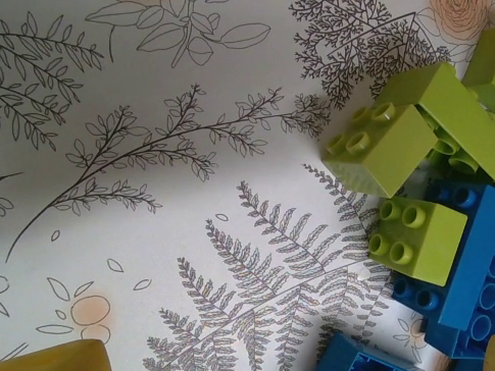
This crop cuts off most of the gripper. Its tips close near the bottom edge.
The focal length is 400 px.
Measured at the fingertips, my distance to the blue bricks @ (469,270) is 109 mm.
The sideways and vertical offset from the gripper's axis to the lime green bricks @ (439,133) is 61 mm right and 28 mm up.
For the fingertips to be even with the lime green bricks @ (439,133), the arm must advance 94 mm.
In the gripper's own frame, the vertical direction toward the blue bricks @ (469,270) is down.
